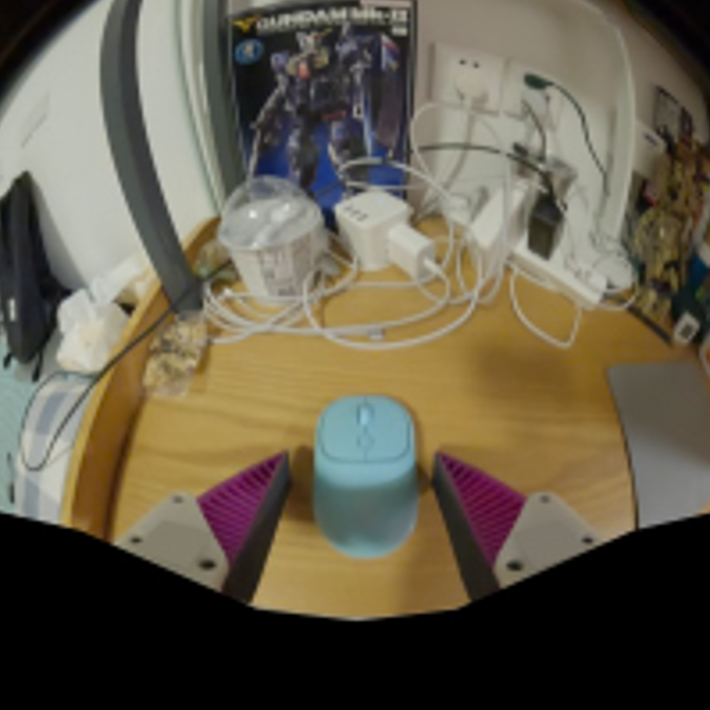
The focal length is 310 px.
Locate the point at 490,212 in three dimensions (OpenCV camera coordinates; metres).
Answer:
(0.129, -0.134, 0.255)

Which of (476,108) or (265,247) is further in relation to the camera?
(476,108)

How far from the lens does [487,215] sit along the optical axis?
0.256 meters

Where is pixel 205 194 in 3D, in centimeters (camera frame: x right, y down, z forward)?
(-21.8, -22.8, 36.9)

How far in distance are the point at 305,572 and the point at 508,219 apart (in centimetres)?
33.1

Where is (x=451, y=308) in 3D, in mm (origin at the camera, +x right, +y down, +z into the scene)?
(93, -44, 288)

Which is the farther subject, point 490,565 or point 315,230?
point 315,230

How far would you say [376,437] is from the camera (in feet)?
0.628

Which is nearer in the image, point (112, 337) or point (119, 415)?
point (119, 415)

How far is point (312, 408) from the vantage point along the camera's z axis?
0.763 ft

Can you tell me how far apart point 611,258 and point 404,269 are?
1.077 ft

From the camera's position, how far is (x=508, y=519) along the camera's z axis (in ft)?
0.305

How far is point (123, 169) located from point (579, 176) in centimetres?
54.8

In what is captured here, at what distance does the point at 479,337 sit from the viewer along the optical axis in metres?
0.268

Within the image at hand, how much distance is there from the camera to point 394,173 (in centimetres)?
29.8

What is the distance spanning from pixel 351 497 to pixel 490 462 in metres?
0.105

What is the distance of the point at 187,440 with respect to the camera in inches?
8.52

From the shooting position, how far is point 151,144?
0.292 meters

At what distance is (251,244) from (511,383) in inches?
9.61

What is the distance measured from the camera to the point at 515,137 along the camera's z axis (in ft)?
0.946

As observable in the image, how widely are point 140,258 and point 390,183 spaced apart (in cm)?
43.0

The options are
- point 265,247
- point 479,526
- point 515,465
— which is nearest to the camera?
point 479,526

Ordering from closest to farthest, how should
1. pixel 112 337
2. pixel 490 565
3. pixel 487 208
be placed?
1. pixel 490 565
2. pixel 487 208
3. pixel 112 337
